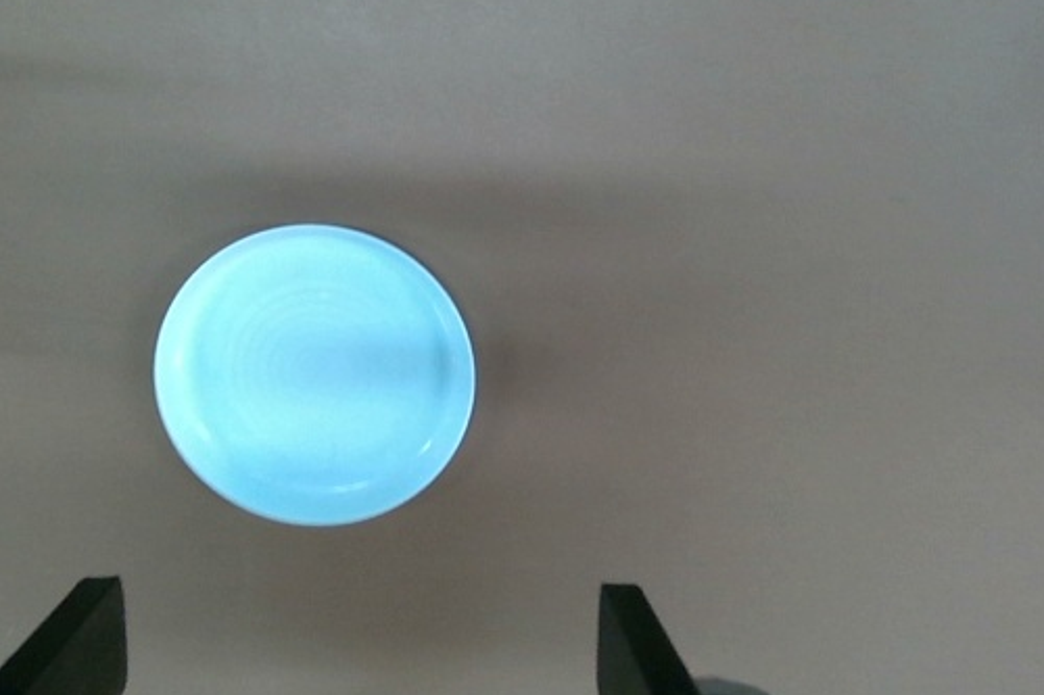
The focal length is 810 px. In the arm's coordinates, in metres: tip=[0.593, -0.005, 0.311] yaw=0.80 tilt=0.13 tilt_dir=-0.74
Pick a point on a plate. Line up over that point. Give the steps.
Plate: pixel (314, 357)
Where the gripper would land: (395, 279)
Offset right in the image ≈ -0.049 m
Offset up in the image ≈ -0.048 m
Image right, in the arm's axes = (cos(yaw), sin(yaw)) = (cos(0.80), sin(0.80)) = (0.697, 0.717)
Image up, in the arm's axes = (-sin(yaw), cos(yaw)) = (-0.717, 0.697)
Move = offset right × image right + offset up × image up = -0.049 × (0.697, 0.717) + (-0.048) × (-0.717, 0.697) = (0.000, -0.069) m
Target = tip + move = (0.593, -0.005) + (0.000, -0.069) = (0.593, -0.074) m
Distance to move = √(0.000² + (-0.069)²) = 0.069 m
Lined up to begin with (within 0.02 m)? 0.069 ≥ 0.02, so no
